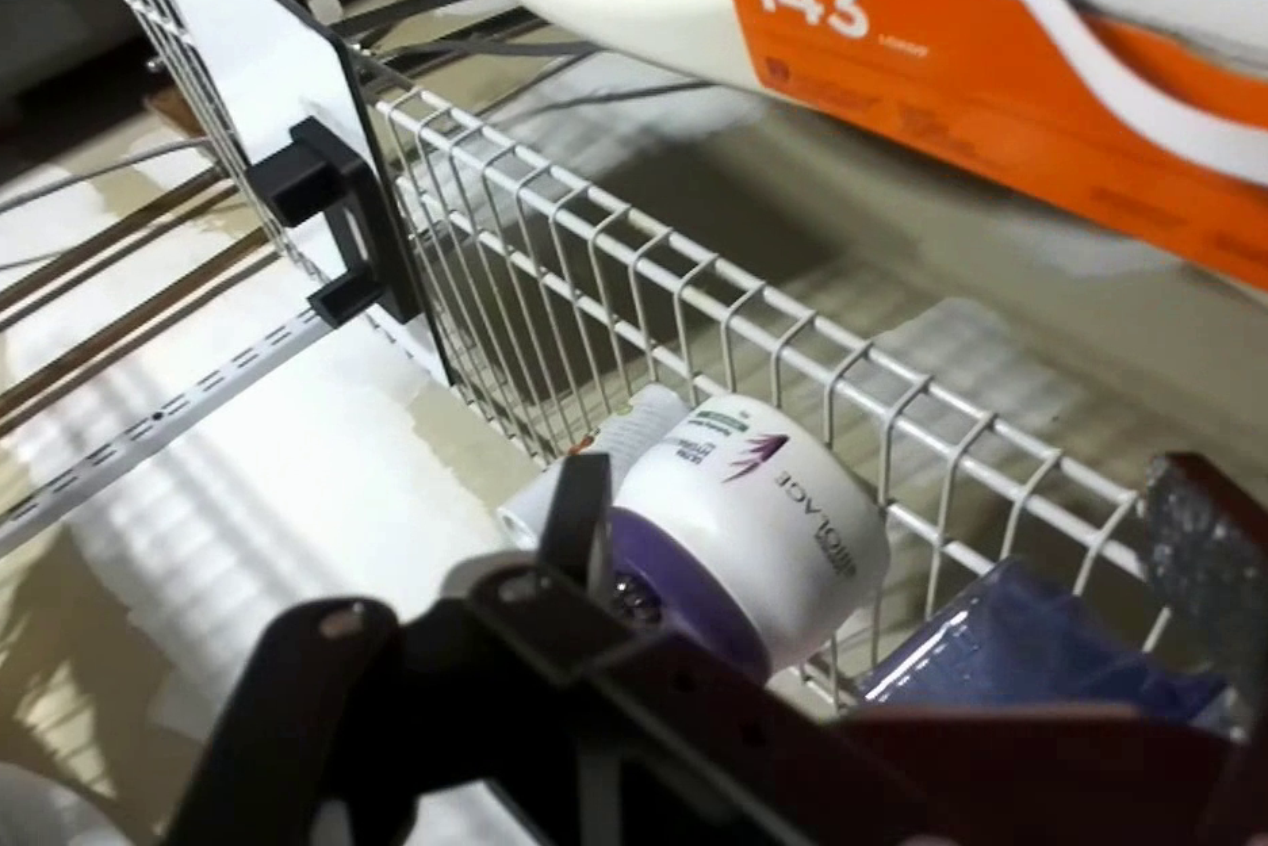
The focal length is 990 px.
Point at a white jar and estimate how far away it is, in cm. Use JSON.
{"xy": [746, 519], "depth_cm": 35.3}
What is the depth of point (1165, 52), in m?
0.20
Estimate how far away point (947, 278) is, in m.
0.81
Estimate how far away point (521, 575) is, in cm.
11.6
